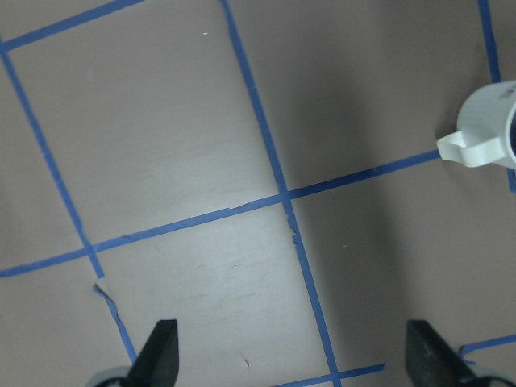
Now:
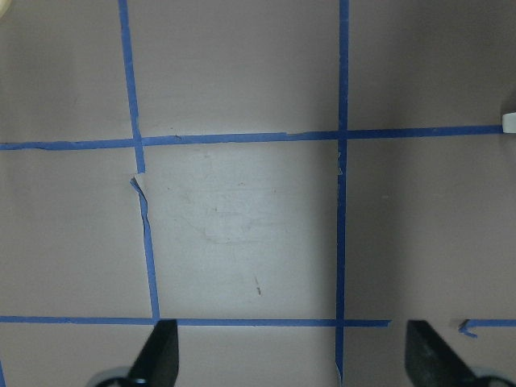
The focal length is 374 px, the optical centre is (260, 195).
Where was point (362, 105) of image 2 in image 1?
[295, 164]
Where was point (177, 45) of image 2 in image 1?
[100, 151]
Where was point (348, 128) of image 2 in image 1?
[288, 189]
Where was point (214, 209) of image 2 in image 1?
[181, 295]
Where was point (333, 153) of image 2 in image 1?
[281, 216]
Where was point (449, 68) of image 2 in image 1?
[371, 107]
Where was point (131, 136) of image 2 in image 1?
[81, 246]
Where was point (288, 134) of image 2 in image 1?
[231, 208]
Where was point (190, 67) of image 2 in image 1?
[119, 168]
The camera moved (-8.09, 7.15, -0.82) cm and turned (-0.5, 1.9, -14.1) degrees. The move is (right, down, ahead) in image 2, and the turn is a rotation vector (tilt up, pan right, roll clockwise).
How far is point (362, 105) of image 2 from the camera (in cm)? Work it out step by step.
Match in image 1: (295, 164)
Lens distortion: small
Without the rotation = (295, 164) rotated by (0.5, -1.9, 14.1) degrees = (290, 169)
Disparity in x = 290 - 362 = -72 px
Pixels from centre = 290 - 260 = 30 px
Depth = (focal length * move right - pixels from centre * move ahead) / disparity = (374 * (-8.09) - 30 * (-0.82)) / (-72) = (-3025.66 - (-24.6)) / (-72) = -3001.06 / (-72) = 41.7 cm
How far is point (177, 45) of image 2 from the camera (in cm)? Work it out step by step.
Match in image 1: (100, 151)
Lens distortion: small
Without the rotation = (100, 151) rotated by (0.5, -1.9, 14.1) degrees = (101, 107)
Disparity in x = 101 - 177 = -76 px
Pixels from centre = 101 - 260 = -159 px
Depth = (focal length * move right - pixels from centre * move ahead) / disparity = (374 * (-8.09) - (-159) * (-0.82)) / (-76) = (-3025.66 - 130.38) / (-76) = -3156.04 / (-76) = 41.5 cm
